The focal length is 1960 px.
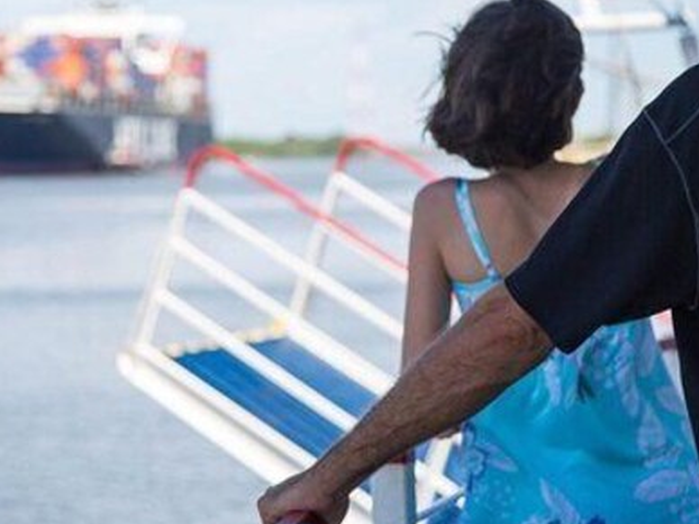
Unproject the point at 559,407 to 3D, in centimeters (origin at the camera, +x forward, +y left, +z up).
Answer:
(241, -26, -18)

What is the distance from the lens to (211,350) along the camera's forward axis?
6028 millimetres

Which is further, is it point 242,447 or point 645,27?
point 645,27

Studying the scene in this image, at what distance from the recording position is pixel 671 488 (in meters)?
2.41

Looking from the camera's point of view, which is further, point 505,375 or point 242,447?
point 242,447

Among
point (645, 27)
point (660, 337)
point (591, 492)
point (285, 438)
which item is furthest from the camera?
point (645, 27)

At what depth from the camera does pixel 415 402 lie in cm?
166

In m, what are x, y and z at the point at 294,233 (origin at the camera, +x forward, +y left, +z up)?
(64.42, 1.81, 0.95)

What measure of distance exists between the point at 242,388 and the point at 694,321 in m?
4.32

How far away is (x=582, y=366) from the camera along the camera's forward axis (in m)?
2.43

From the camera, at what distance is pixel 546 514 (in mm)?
2396

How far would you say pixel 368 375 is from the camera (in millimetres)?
5686

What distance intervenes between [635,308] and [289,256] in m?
4.24

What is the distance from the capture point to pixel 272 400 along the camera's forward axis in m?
5.70

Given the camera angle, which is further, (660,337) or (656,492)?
(660,337)

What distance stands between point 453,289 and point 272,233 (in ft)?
205

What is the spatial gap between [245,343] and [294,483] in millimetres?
4237

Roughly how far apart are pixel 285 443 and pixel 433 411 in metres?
3.84

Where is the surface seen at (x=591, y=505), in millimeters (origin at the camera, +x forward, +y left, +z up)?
(2390, -294, -295)

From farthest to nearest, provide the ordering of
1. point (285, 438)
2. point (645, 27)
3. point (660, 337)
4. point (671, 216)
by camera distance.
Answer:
point (645, 27)
point (285, 438)
point (660, 337)
point (671, 216)

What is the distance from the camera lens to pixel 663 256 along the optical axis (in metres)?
1.46

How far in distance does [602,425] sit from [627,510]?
11cm

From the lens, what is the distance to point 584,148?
16.9 feet
